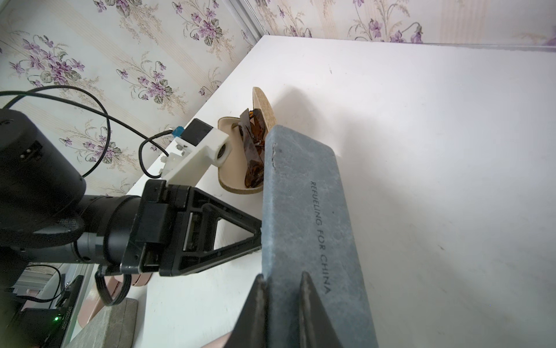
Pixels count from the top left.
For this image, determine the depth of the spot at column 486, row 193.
12.4 cm or so.
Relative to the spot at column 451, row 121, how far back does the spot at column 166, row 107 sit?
Close to 44.9 cm.
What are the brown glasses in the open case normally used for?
They are worn over the eyes, usually to shade them from bright light.
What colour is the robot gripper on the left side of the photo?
Mostly black
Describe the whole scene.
A grey book-like object with dark lettering is on or just above a white table, with a black robot gripper reaching in from the left. Behind it is an open tan case with brown glasses inside. The wall has pale wallpaper with purple flowers, and black cables run along the left side.
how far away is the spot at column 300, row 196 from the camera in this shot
Approximately 12.4 cm.
